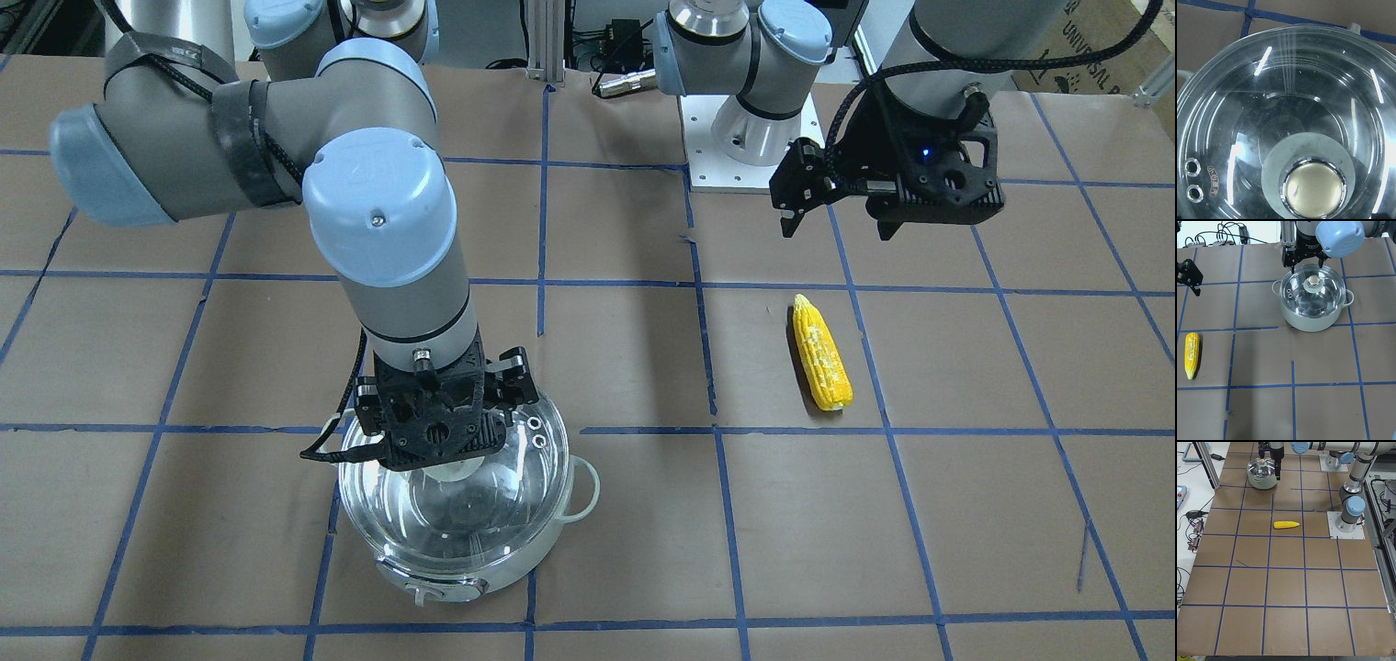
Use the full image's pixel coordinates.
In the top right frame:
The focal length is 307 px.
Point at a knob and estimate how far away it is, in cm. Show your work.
Position in the image: (1314, 187)
Edges: (1289, 207), (1337, 173)
Apparent size = √((1337 - 1289)² + (207 - 173)²) = 59 px
Actual size ≈ 3.9 cm
Depth = focal length · actual size / apparent size = 307 · 3.9 / 59 = 20.3 cm
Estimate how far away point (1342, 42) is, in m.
0.253
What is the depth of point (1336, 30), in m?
0.247
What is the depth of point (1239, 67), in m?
0.271
